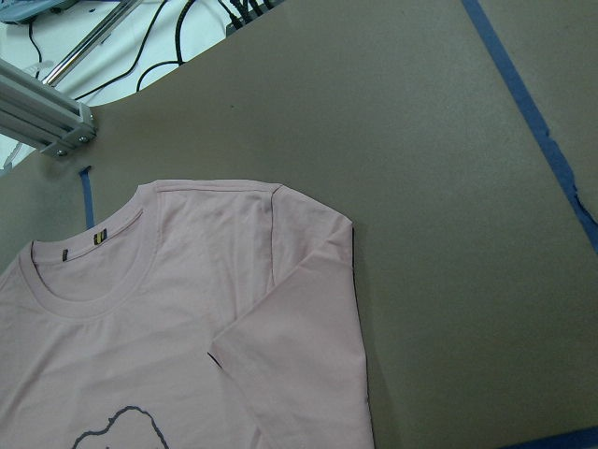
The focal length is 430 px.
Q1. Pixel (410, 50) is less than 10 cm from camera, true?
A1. No.

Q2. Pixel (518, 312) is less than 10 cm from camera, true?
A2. No.

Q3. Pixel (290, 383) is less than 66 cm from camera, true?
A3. Yes.

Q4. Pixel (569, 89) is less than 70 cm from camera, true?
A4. Yes.

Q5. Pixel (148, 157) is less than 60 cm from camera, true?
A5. Yes.

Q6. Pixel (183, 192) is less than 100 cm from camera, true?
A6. Yes.

